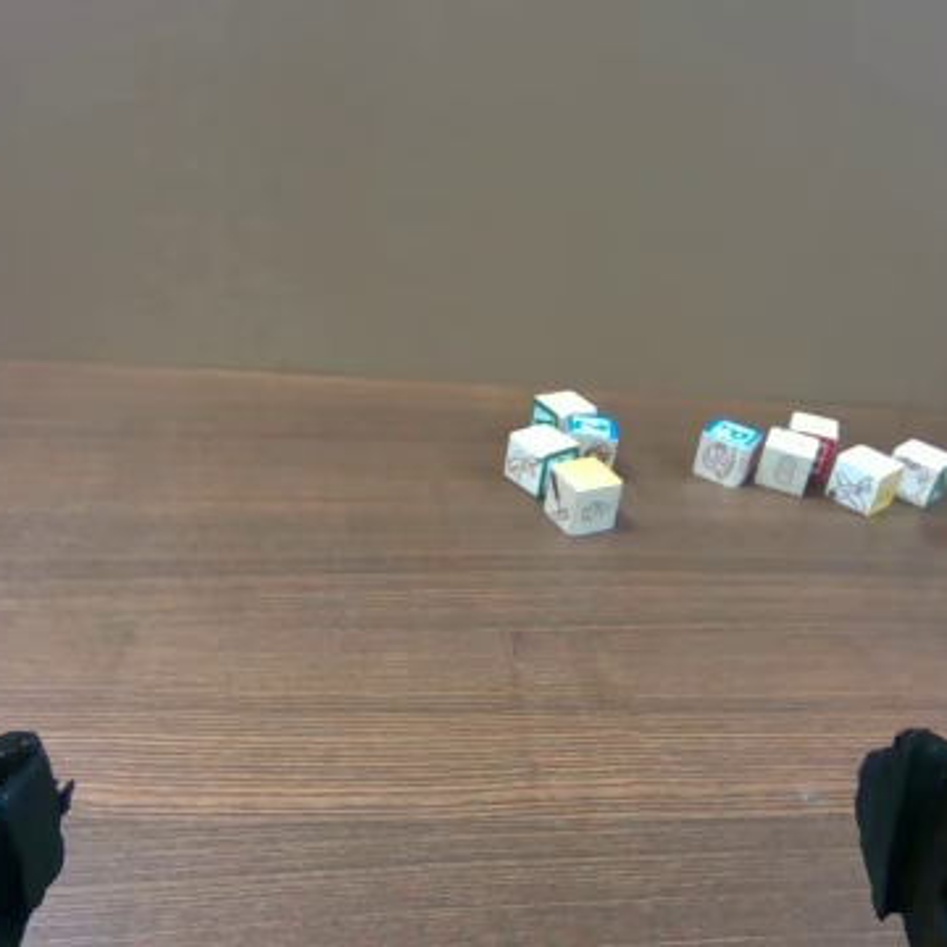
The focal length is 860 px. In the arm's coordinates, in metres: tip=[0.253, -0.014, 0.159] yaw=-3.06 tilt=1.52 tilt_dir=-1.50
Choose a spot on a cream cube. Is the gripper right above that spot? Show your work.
Cream cube: at (585, 487)
Where the gripper would land: below the picture
Error right in the picture ≈ 0.078 m
Error up in the picture ≈ 0.332 m
Picture right, in the arm's axes = (cos(yaw), sin(yaw)) = (cos(-3.06), sin(-3.06)) = (-0.997, -0.082)
Picture up, in the arm's axes = (-sin(yaw), cos(yaw)) = (0.082, -0.997)
Move = error right × picture right + error up × picture up = 0.078 × (-0.997, -0.082) + 0.332 × (0.082, -0.997) = (-0.051, -0.337) m
Goal = tip + move = (0.253, -0.014) + (-0.051, -0.337) = (0.202, -0.351) m
Distance to move = √((-0.051)² + (-0.337)²) = 0.341 m
Lined up (within 0.02 m)? 0.341 ≥ 0.02, so no
